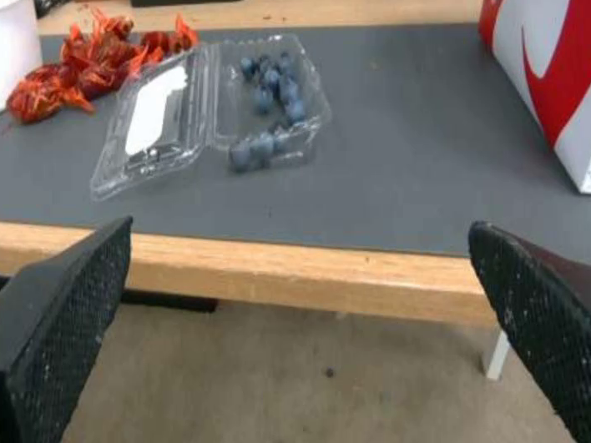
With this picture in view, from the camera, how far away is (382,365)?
1.15m

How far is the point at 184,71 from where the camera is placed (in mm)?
417

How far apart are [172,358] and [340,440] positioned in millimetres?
509

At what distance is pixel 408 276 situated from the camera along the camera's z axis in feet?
0.85

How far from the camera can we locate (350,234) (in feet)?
0.94

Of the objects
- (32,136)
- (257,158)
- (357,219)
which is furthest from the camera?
(32,136)

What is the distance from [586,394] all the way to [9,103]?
49.9cm

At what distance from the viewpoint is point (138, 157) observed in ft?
1.09

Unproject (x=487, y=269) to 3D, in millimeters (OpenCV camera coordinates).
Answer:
(52, 10, 115)

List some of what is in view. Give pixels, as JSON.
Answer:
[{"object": "container", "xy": [222, 107]}]

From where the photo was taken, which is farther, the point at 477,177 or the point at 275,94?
the point at 275,94

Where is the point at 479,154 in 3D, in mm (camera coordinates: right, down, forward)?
(154, -42, 350)

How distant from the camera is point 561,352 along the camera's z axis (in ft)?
0.29

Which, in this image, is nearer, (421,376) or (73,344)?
(73,344)

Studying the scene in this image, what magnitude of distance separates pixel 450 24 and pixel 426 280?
425 millimetres

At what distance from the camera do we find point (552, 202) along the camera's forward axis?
11.90 inches

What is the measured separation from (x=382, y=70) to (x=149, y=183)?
28.9 centimetres

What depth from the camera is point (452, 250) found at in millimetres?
271
